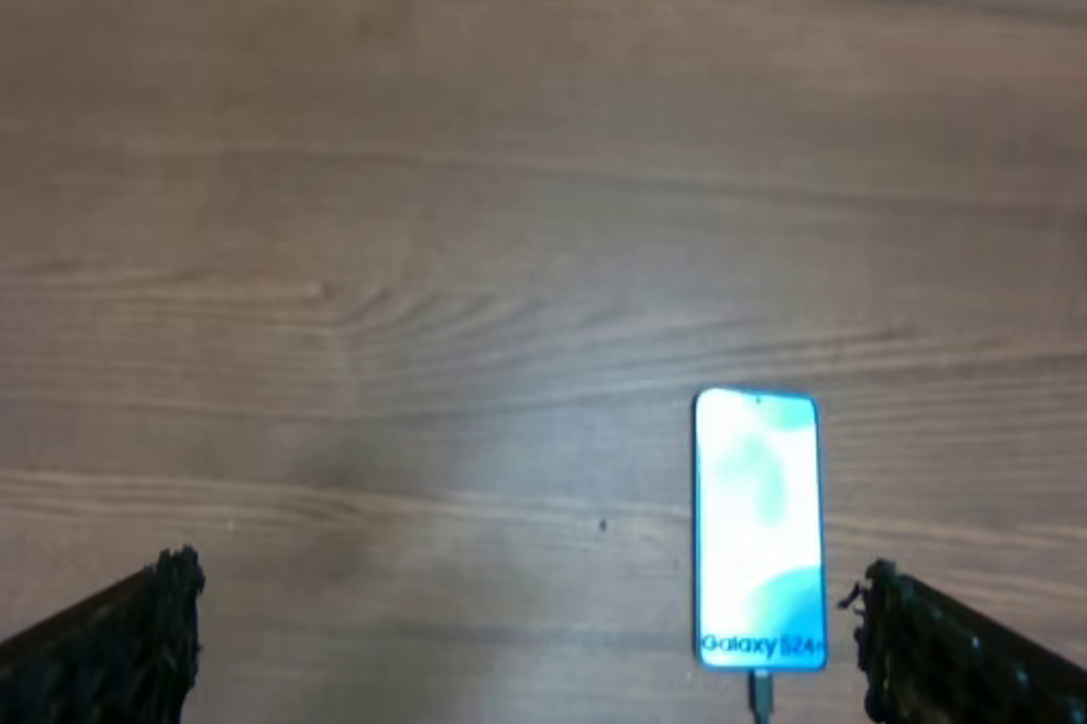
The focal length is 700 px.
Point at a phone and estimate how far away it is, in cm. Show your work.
Pixel: (757, 428)
Edges: (758, 391), (762, 668)
Apparent size = √((762 − 758)² + (668 − 391)²) = 277 px
Physical size ≈ 15.8 cm
Depth = focal length × physical size / apparent size = 700 × 15.8 / 277 = 39.9 cm
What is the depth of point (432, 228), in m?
0.439
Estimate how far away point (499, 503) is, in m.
0.404
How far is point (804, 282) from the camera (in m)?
0.453
